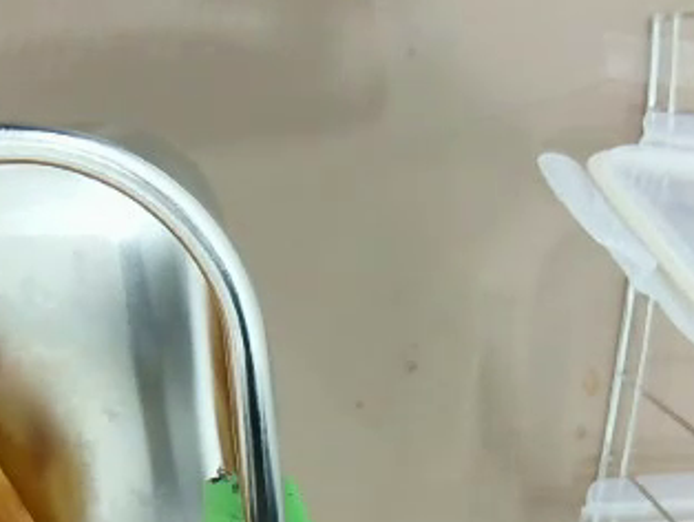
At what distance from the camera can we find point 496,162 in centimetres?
30.7

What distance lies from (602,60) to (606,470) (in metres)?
0.175

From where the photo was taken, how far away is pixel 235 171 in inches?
11.89

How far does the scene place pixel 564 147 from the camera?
308mm

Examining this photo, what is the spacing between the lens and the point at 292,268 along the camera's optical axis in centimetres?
31.2

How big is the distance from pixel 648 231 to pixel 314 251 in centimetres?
13.9

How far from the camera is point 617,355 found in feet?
1.074

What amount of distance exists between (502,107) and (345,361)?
0.386ft

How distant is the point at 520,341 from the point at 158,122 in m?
0.167

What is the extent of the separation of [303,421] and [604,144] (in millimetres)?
165

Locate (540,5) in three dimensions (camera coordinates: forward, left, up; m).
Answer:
(0.296, -0.075, 0.099)

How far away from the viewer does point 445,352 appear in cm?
32.3

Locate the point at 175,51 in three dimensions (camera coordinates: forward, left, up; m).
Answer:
(0.291, 0.062, 0.079)

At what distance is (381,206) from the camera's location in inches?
12.15

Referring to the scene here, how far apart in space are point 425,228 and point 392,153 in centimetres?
3.2

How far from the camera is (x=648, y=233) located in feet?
0.678

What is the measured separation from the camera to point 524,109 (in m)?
0.304

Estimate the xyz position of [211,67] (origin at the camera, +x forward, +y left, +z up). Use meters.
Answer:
(0.293, 0.049, 0.073)
